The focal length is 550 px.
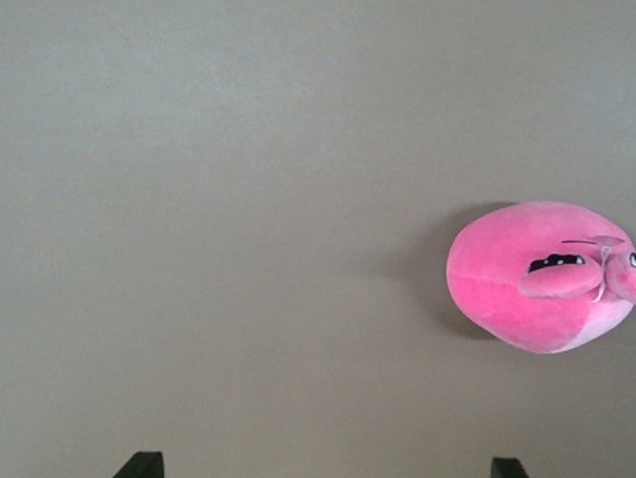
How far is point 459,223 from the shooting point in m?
0.586

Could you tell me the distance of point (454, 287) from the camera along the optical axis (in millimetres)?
535

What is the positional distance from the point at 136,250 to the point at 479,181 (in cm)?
38.4

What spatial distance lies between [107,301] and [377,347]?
31.2cm

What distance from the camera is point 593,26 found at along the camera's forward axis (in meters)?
0.544

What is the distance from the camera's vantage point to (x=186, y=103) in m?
0.603

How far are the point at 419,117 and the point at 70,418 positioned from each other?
1.768ft

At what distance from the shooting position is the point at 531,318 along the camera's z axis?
464mm

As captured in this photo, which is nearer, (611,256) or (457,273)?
(611,256)

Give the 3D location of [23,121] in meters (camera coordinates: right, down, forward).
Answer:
(-0.314, -0.124, 0.628)

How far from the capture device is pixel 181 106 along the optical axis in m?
0.605

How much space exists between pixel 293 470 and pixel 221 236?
0.292 metres

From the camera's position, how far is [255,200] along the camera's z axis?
1.998 feet

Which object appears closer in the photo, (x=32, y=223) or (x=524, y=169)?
(x=524, y=169)

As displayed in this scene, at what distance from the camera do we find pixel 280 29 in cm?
58.2

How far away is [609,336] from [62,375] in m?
0.635

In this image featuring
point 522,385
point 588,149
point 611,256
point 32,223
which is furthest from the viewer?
point 32,223

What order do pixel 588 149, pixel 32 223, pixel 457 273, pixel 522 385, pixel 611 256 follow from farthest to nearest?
pixel 32 223, pixel 522 385, pixel 588 149, pixel 457 273, pixel 611 256

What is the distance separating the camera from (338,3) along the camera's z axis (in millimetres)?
571

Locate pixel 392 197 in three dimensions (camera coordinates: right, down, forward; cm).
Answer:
(8.1, -4.3, 59.1)

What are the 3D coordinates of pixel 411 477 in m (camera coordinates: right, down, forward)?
(0.112, 0.285, 0.634)

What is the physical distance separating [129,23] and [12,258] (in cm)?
29.2

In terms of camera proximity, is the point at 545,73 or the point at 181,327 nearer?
the point at 545,73
